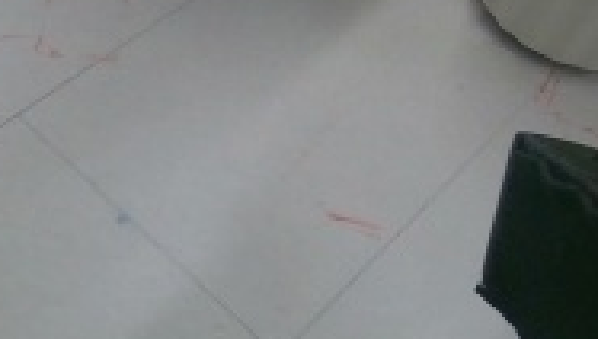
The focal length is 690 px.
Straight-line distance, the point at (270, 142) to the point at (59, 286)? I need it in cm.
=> About 6.9 cm, straight-line.
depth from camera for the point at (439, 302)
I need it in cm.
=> Depth: 17.2 cm.
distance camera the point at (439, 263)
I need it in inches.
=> Its depth is about 7.0 in.
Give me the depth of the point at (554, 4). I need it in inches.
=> It's 8.2 in away.
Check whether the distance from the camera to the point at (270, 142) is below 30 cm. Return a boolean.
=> True
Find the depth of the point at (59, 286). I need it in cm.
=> That's 15.1 cm.
